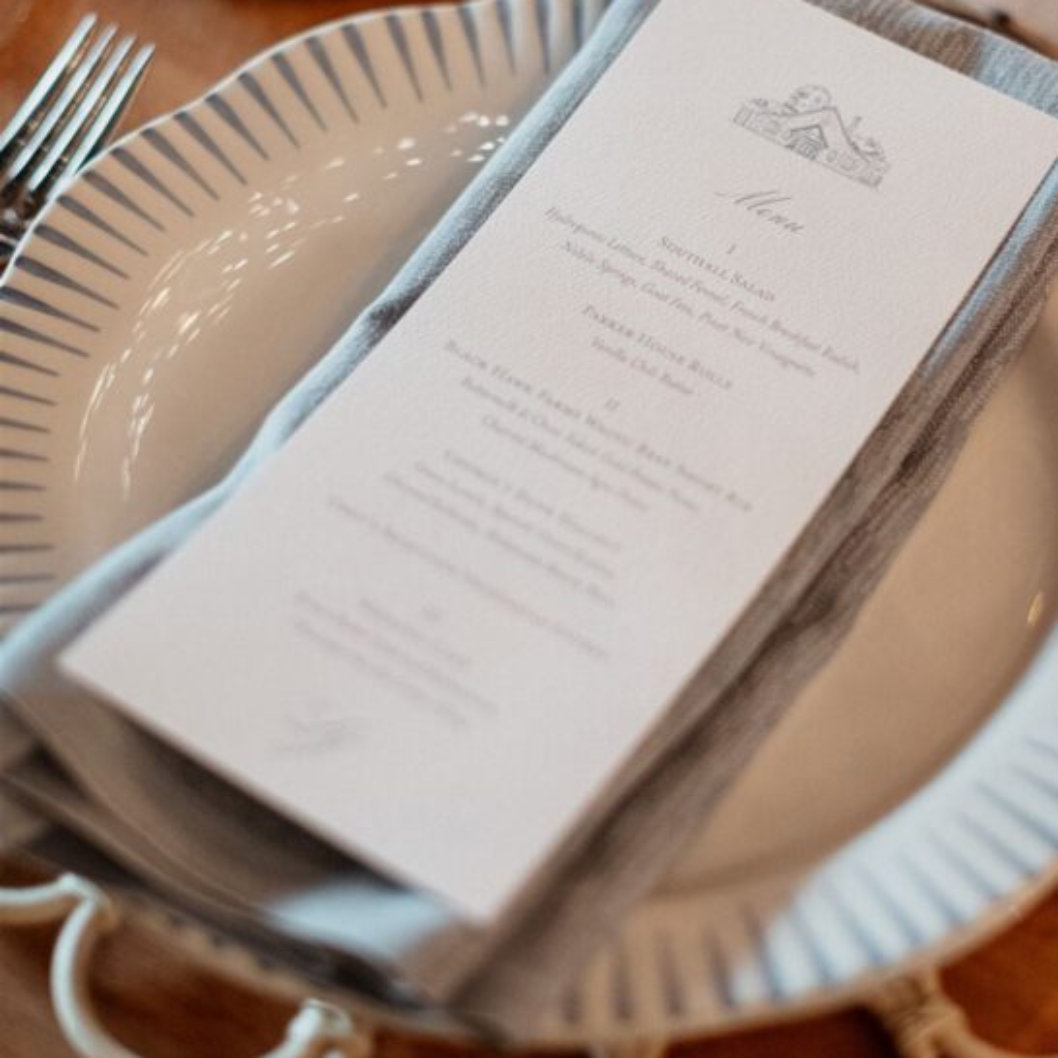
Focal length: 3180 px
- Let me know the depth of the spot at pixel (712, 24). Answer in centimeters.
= 72.0
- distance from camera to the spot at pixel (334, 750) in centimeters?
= 61.0
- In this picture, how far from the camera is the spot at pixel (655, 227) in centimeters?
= 69.2
